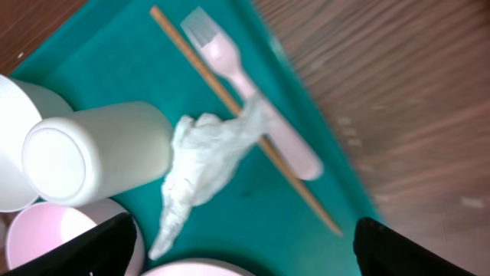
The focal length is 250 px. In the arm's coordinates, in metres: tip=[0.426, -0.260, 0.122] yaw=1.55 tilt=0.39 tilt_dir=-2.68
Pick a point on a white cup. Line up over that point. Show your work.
White cup: at (97, 150)
Going straight down, the gripper lands at: (271, 162)
Offset right in the image ≈ -0.097 m
Offset up in the image ≈ 0.019 m
Image right, in the arm's axes = (cos(yaw), sin(yaw)) = (cos(1.55), sin(1.55)) = (0.021, 1.000)
Image up, in the arm's axes = (-sin(yaw), cos(yaw)) = (-1.000, 0.021)
Move = offset right * image right + offset up * image up = -0.097 * (0.021, 1.000) + 0.019 * (-1.000, 0.021) = (-0.021, -0.097) m
Goal = tip + move = (0.426, -0.260) + (-0.021, -0.097) = (0.405, -0.357) m
Length of the move = sqrt((-0.021)^2 + (-0.097)^2) = 0.099 m
Lined up before the move (within 0.02 m)? 0.099 >= 0.02, so no
